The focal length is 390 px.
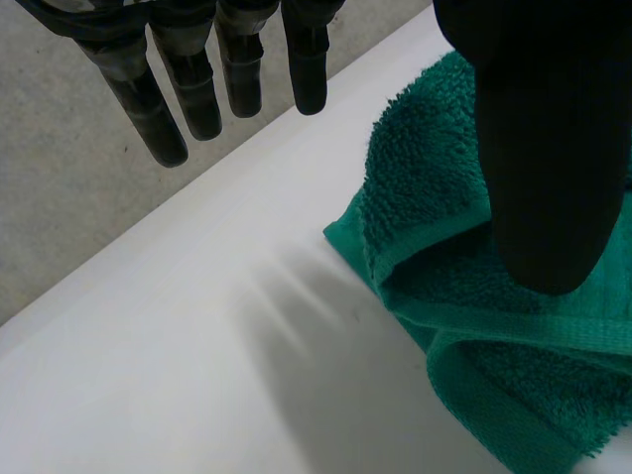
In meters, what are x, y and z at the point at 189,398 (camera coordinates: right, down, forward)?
(-0.074, 0.094, 0.226)

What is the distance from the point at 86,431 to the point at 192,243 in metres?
0.205

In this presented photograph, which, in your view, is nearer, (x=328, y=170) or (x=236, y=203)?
(x=328, y=170)

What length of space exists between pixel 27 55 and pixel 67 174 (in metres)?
0.161

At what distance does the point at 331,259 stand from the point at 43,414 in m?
0.262

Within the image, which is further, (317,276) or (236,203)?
(236,203)

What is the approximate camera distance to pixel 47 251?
59.4cm

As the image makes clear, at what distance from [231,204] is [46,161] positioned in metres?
0.324

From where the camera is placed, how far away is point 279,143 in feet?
1.772

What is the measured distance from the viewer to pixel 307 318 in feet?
0.742

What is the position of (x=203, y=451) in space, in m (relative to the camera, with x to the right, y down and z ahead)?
(-0.055, 0.106, 0.189)

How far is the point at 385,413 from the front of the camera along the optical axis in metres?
0.157

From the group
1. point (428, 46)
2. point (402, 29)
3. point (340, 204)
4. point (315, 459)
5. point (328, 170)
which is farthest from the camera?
point (402, 29)

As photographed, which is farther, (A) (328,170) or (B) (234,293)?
(A) (328,170)

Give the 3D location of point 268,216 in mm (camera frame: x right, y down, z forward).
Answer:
(-45, -19, 365)

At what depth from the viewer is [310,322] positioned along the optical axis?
0.730ft

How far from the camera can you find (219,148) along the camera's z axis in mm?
661

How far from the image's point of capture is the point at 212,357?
0.802ft

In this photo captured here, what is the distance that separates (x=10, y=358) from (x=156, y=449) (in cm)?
36.7

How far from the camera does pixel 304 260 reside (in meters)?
0.275

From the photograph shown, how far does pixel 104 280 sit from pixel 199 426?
0.348 meters

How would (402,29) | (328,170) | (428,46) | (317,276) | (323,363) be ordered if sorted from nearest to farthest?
1. (323,363)
2. (317,276)
3. (328,170)
4. (428,46)
5. (402,29)

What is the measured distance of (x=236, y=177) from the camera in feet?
1.709
